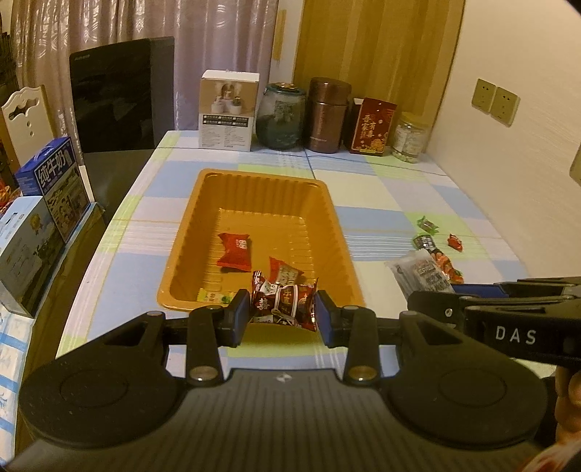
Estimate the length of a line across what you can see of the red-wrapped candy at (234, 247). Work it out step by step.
Real span ≈ 4.8 cm
Opposite edges: (233, 268), (235, 233)
Span in pixels = √((235 - 233)² + (268 - 233)²) = 35 px
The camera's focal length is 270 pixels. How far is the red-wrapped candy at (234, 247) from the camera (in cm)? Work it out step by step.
Distance from the camera = focal length · real span / span in pixels = 270 · 4.8 / 35 = 37.0 cm
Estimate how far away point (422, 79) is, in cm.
67.5
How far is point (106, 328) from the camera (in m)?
0.259
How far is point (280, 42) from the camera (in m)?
0.866
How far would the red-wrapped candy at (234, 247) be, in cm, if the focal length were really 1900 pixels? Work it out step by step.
Distance from the camera = focal length · real span / span in pixels = 1900 · 4.8 / 35 = 260.6 cm
